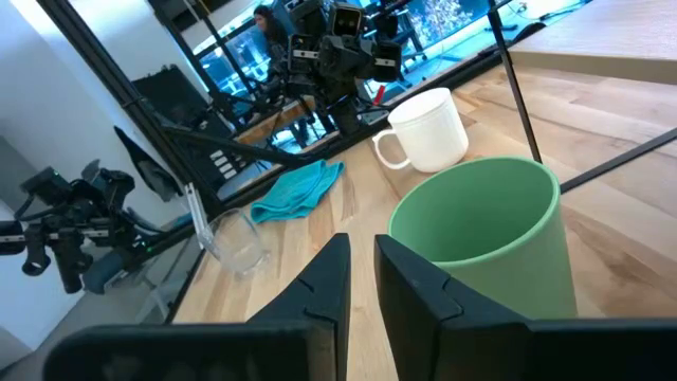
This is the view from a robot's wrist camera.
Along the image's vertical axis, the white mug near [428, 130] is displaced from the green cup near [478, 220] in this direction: up.
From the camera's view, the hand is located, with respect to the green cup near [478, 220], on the left.
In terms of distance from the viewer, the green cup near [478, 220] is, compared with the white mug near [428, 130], closer.
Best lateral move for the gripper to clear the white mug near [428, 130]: left.
